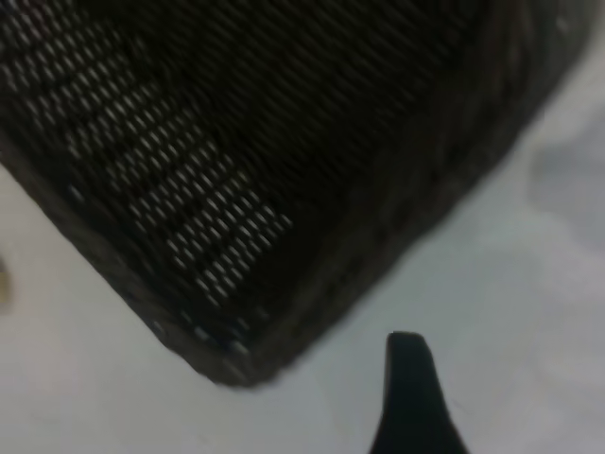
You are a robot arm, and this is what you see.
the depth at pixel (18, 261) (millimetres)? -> 443 millimetres
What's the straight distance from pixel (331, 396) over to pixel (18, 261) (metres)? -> 0.269 metres
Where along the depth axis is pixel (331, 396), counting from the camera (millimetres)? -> 326 millimetres
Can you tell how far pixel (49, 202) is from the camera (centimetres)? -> 23.6 centimetres
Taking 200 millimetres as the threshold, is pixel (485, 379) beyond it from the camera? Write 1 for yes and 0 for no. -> 1
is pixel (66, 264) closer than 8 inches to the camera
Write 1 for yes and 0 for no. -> 0
